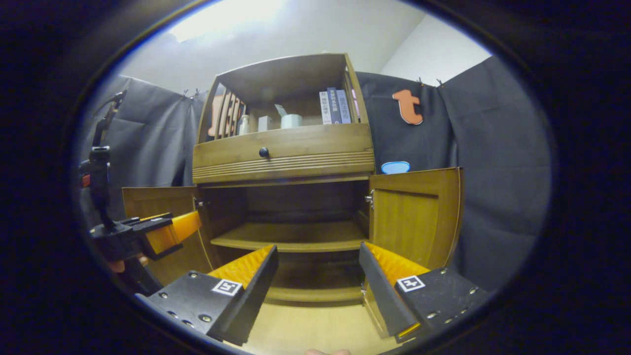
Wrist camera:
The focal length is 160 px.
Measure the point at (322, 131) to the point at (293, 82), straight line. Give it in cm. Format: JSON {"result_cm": 42.0}
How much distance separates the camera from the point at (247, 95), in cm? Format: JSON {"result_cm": 61.2}
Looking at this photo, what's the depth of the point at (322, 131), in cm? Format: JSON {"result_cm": 37.3}
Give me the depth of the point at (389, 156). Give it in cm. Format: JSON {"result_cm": 78.9}
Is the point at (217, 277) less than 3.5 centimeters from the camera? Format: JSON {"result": false}
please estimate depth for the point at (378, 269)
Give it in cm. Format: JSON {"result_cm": 9.5}
